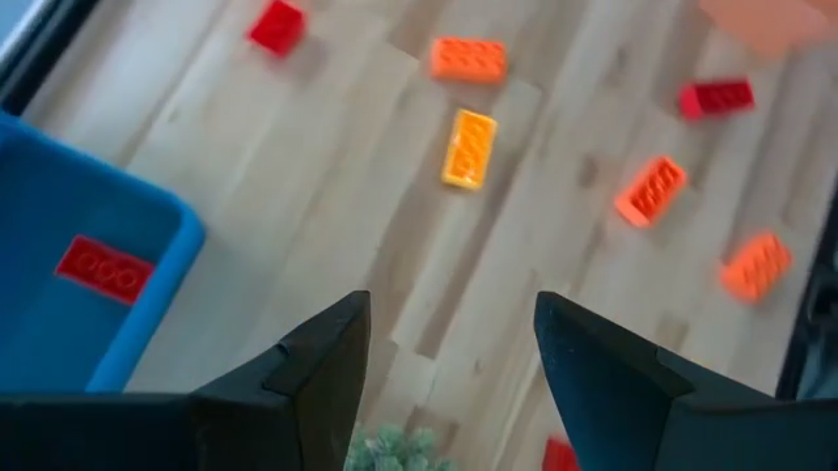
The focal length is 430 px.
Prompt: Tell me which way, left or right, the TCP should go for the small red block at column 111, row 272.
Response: left

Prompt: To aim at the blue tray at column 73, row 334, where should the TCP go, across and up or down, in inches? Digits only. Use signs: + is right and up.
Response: -11.4, -5.2

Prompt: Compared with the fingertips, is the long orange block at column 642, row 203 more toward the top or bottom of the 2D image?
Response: top

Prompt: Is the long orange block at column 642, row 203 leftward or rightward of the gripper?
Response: right

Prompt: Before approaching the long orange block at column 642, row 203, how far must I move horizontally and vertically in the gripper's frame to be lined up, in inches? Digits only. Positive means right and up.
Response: 7.6, -1.9

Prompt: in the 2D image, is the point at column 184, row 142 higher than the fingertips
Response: yes

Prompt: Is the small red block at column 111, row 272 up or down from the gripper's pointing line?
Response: down

